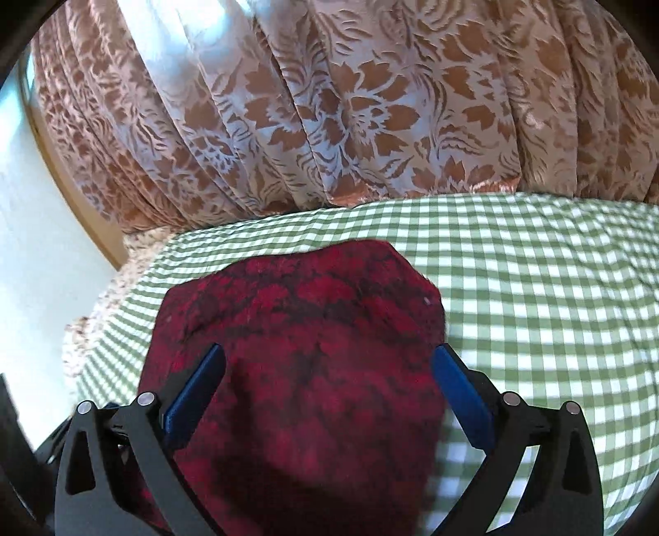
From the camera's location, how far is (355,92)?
306 millimetres

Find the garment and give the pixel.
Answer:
[301,342]

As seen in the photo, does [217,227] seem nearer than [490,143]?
No

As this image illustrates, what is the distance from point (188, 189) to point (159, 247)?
0.31 m

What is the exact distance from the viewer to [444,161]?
374mm

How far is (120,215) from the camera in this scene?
66.2 cm

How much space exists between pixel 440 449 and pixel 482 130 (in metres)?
0.41

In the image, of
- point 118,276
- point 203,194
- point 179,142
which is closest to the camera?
point 179,142

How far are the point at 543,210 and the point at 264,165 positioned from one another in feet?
1.58

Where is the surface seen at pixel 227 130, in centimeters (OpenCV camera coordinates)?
(-18.1, -25.2, 36.7)

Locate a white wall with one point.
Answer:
(33, 248)

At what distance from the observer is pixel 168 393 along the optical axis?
0.07 metres

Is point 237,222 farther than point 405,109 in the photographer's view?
Yes

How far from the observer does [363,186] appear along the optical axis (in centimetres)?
46.1

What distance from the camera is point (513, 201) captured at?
30.8 centimetres

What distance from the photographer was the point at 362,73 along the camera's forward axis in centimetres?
27.3

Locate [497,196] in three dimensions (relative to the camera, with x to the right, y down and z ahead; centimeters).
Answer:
(27.1, -12.7, 33.4)

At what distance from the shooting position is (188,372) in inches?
3.34

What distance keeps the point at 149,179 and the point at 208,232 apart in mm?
233
